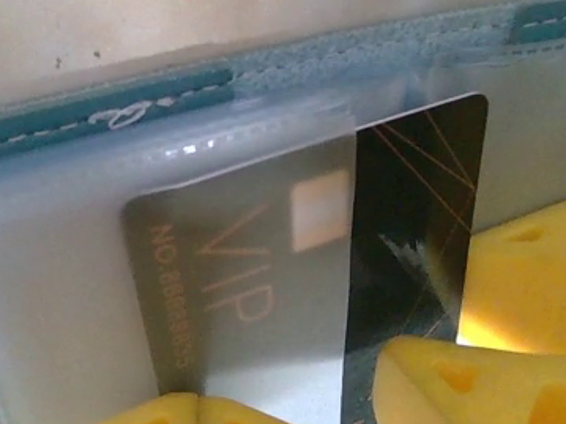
Seen from the camera, which is farther off, point (156, 423) or point (369, 421)?
a) point (156, 423)
b) point (369, 421)
=> b)
What's the distance from my viewpoint to point (262, 270)?
a) 4.9 cm
b) 15.2 cm
c) 8.6 cm
=> c)
Taking 20 cm as the threshold, is point (432, 114) beyond it from the camera?
a) No
b) Yes
=> a)
What distance is point (242, 249) from the camera at?
a) 4.4 cm
b) 15.8 cm
c) 29.7 cm
d) 8.4 cm
=> d)
